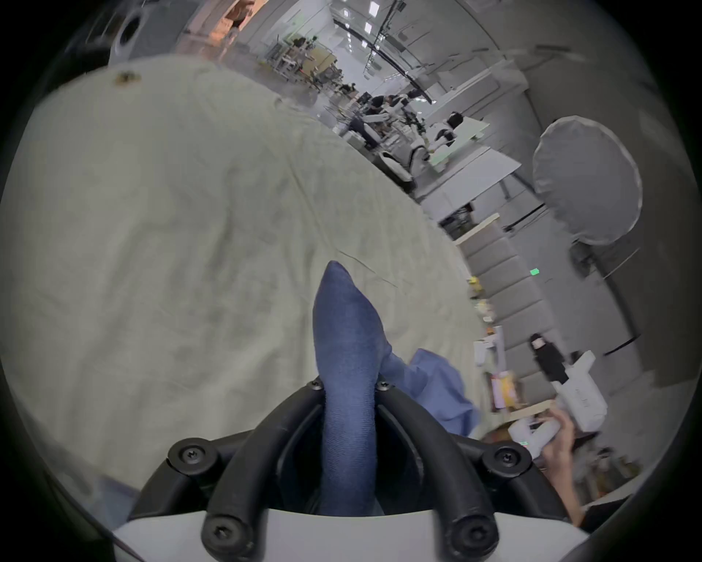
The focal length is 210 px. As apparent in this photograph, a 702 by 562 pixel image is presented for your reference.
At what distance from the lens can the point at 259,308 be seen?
0.217 m

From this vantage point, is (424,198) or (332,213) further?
(424,198)

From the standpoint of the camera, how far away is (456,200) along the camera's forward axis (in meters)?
2.722

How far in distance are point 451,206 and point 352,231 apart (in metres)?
2.933

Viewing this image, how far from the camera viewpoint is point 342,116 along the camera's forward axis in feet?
12.420

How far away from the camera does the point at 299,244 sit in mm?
309

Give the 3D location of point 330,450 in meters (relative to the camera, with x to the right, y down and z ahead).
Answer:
(-0.008, 0.069, 0.067)

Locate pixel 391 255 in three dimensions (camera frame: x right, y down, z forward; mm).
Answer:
(102, -67, 519)

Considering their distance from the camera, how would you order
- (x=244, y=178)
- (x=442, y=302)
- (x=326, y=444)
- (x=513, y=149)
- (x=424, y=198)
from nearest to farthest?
1. (x=326, y=444)
2. (x=244, y=178)
3. (x=442, y=302)
4. (x=424, y=198)
5. (x=513, y=149)

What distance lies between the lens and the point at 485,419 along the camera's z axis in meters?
0.464

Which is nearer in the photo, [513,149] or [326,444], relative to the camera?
[326,444]

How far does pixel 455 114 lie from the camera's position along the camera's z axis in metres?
2.000

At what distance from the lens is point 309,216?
1.188 feet

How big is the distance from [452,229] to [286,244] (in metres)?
5.239

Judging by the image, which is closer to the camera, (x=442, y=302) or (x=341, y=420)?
(x=341, y=420)

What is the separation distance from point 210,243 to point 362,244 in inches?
12.05

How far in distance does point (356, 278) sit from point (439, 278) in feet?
1.527

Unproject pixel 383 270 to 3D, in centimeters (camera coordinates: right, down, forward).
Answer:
(7.0, -2.6, 45.0)

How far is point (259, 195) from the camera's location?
297 mm

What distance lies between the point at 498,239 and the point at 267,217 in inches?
52.97

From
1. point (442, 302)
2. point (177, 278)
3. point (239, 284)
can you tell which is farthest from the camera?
point (442, 302)

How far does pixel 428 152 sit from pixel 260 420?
321.0cm

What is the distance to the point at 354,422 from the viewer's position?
7.4 cm
